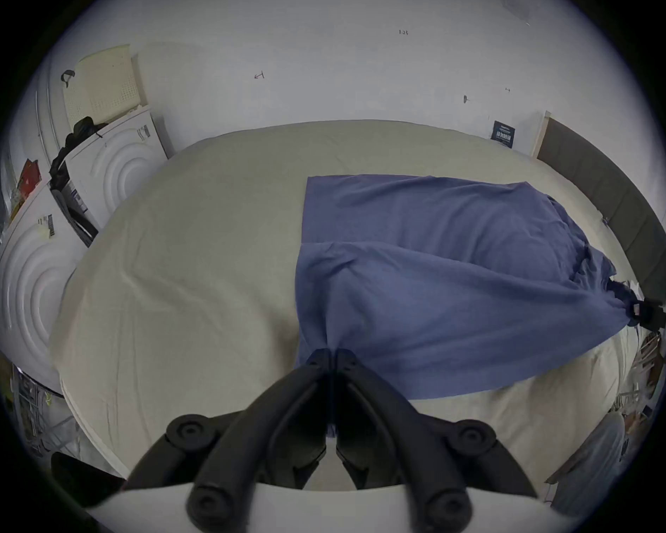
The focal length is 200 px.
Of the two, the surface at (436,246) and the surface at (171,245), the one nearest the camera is the surface at (436,246).
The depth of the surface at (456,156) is 17.2 inches.
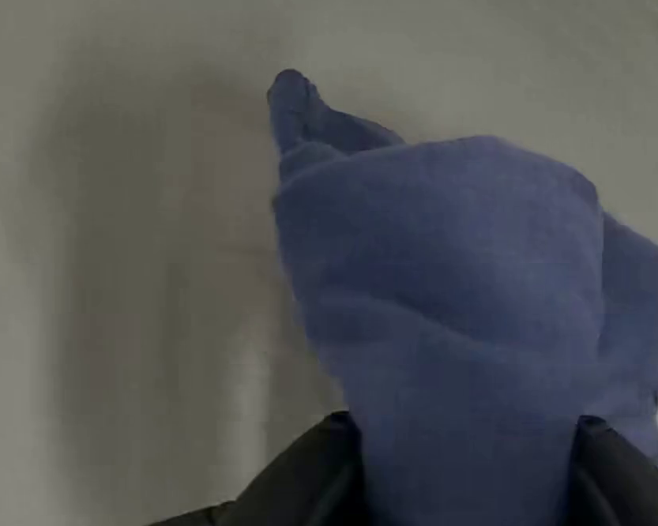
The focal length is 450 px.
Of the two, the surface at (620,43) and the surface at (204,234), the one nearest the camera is the surface at (204,234).
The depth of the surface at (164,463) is 6.5 inches.
